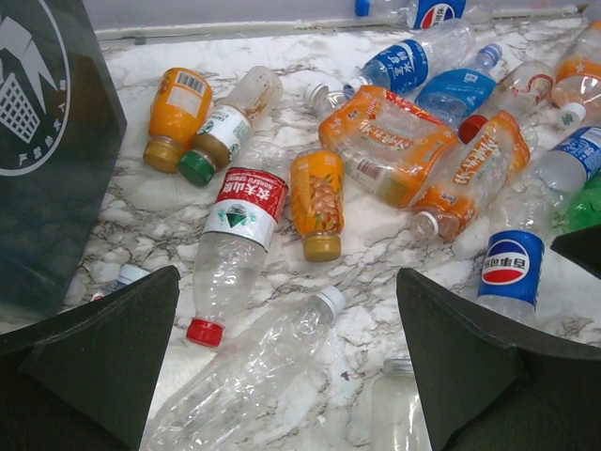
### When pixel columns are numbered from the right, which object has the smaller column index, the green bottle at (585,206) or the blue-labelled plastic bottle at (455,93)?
the green bottle

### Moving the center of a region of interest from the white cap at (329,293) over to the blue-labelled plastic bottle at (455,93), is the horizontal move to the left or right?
right

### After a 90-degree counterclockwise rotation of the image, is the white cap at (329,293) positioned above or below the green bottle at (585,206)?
below

